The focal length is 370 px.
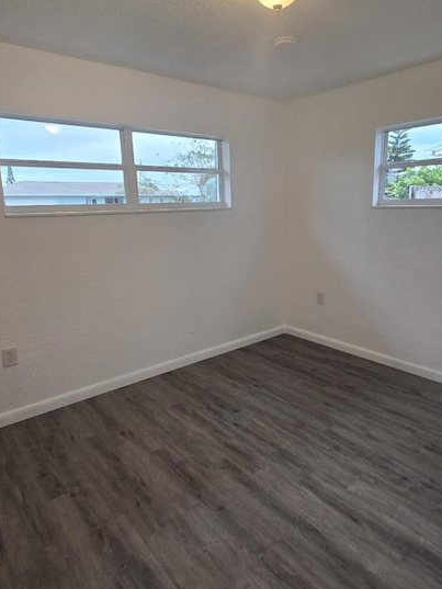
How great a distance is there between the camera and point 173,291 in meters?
3.31

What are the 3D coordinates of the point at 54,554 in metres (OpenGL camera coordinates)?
(-0.69, -1.08, -1.66)

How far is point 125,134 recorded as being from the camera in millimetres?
2883

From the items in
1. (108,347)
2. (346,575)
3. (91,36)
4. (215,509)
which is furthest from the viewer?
(108,347)

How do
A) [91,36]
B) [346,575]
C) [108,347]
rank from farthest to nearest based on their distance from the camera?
[108,347], [91,36], [346,575]

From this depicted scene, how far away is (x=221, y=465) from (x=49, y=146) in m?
2.37

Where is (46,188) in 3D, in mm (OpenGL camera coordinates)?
(-1213, 755, -2623)

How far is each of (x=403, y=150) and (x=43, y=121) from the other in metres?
2.80

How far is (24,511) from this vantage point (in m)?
1.90

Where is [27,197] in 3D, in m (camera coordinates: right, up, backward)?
(-1.31, 0.67, -2.56)

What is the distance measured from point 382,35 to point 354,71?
68 cm

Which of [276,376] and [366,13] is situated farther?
[276,376]

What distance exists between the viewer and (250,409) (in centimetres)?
271

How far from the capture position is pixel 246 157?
3.58 metres

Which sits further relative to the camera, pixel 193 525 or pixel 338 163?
pixel 338 163

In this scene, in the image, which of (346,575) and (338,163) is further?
(338,163)

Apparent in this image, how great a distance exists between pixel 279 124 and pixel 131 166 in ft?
5.77

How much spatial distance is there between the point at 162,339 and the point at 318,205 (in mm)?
2002

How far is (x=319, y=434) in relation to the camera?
7.83ft

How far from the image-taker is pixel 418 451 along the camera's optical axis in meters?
2.20

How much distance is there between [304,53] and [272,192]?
1526 millimetres

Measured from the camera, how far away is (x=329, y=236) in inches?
142

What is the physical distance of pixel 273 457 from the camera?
7.20ft
